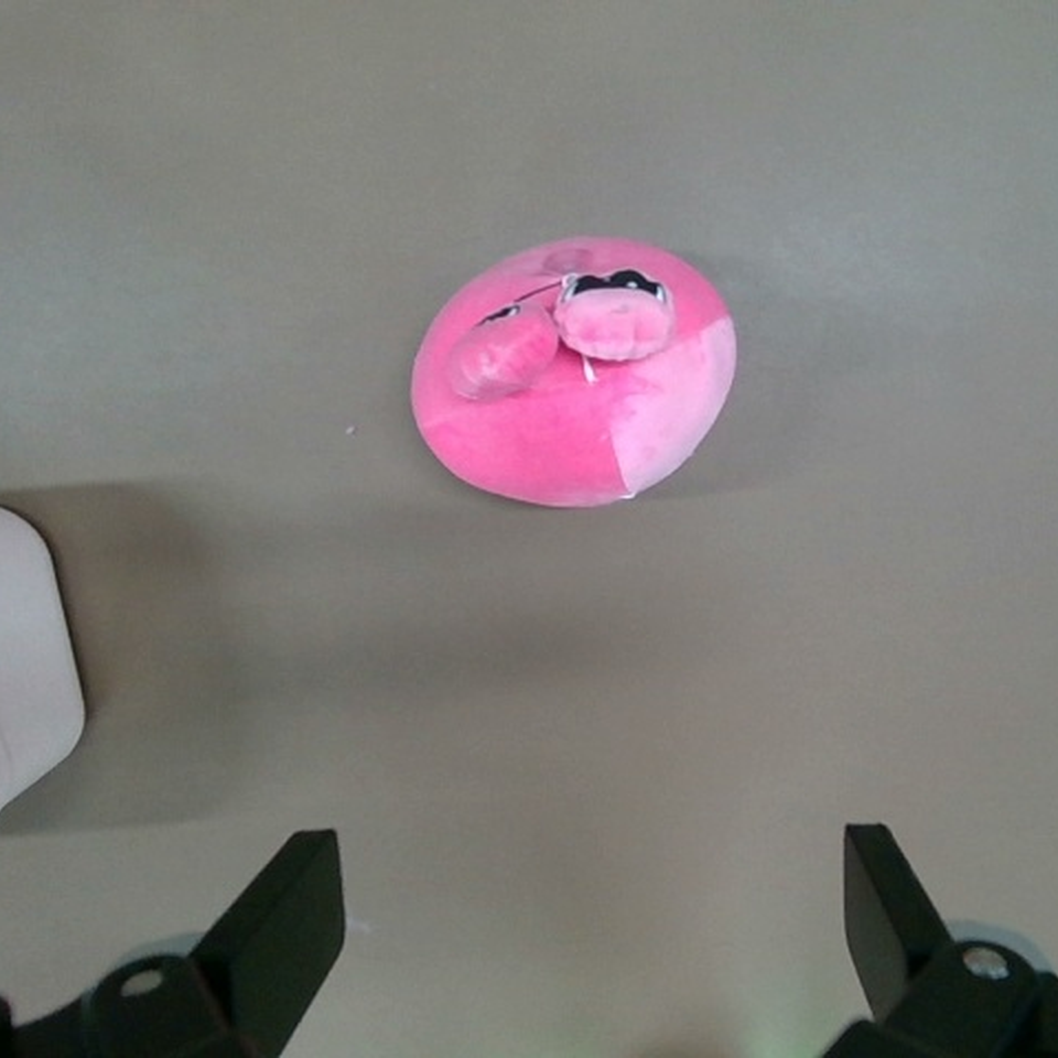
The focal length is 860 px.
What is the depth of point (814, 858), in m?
0.635
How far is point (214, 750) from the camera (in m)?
0.625
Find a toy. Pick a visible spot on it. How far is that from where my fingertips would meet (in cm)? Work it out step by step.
Where the fingertips would meet: pixel (594, 843), depth ≈ 16.4 cm
Toy: pixel (574, 373), depth ≈ 42.3 cm
Forward = object depth − fingertip depth = 42.3 − 16.4 = 25.9 cm
Right of the fingertips ≈ -2.7 cm
Down from the fingertips ≈ -13.9 cm
Straight-line distance = √(forward² + right² + down²) = √(25.9² + (-2.7)² + (-13.9)²) = 29.5 cm
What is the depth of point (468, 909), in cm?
64.7
